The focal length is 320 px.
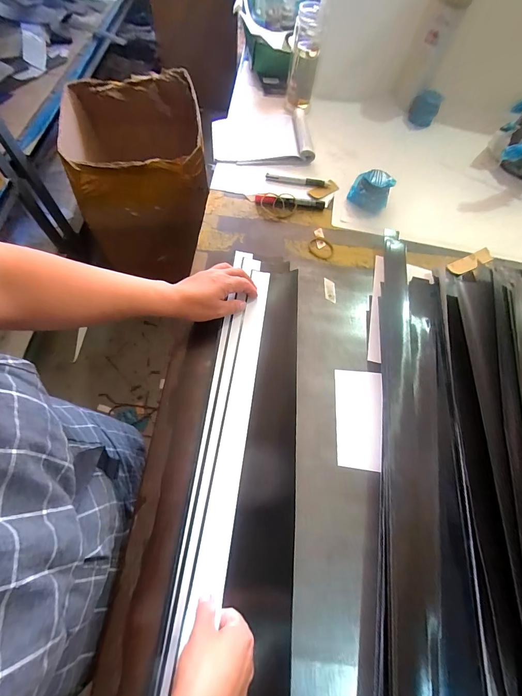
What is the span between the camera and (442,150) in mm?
716

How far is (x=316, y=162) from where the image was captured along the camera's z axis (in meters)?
0.678

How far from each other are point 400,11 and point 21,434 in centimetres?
96.6

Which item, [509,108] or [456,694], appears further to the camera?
[509,108]

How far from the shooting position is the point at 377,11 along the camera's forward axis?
0.628 m

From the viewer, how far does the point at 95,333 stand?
1.237m

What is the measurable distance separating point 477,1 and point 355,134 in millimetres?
273

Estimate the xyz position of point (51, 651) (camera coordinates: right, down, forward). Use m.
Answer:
(-0.124, 0.179, 0.186)

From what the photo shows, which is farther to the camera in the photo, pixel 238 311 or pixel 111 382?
pixel 111 382

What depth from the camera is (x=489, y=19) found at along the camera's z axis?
23.06 inches

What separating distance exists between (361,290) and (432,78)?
1.808 feet

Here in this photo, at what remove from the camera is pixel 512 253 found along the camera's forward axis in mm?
670

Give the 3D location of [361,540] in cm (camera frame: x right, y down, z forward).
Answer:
(12.7, 24.3, 39.8)

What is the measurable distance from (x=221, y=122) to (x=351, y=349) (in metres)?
0.656

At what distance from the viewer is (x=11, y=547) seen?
0.173 m

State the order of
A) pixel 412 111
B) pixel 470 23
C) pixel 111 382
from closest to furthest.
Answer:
1. pixel 470 23
2. pixel 412 111
3. pixel 111 382

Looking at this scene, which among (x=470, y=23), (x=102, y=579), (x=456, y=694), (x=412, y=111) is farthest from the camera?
(x=412, y=111)

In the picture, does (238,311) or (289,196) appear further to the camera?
(289,196)

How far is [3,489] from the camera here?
18.8cm

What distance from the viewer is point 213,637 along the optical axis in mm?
299

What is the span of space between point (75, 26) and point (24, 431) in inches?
49.52

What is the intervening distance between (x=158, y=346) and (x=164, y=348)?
0.080 feet

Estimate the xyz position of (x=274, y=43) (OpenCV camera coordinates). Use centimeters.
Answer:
(3.4, -78.4, 81.1)
